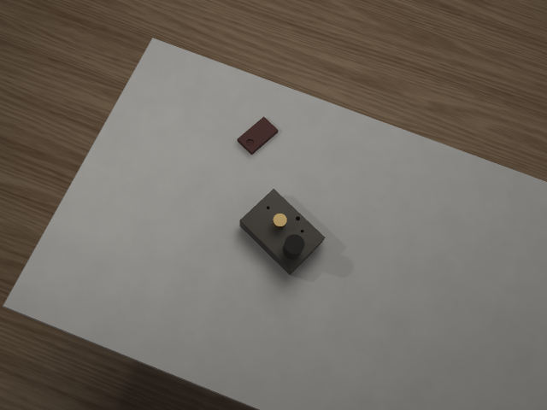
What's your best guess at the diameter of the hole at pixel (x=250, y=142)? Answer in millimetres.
14
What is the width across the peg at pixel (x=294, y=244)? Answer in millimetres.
32
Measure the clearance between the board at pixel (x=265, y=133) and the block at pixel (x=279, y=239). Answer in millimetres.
86
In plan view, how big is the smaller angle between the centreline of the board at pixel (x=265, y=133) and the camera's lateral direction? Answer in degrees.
45
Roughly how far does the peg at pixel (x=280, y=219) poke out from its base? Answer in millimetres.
20
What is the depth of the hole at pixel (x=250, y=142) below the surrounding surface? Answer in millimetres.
5
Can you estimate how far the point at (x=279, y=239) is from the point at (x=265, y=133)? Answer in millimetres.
209
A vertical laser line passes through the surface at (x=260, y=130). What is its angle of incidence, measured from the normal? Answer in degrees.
0
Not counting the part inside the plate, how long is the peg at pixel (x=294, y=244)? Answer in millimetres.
38
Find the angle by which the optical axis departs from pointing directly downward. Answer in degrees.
18
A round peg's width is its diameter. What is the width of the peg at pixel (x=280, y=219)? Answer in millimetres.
22
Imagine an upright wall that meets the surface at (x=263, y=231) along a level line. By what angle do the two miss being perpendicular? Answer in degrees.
0
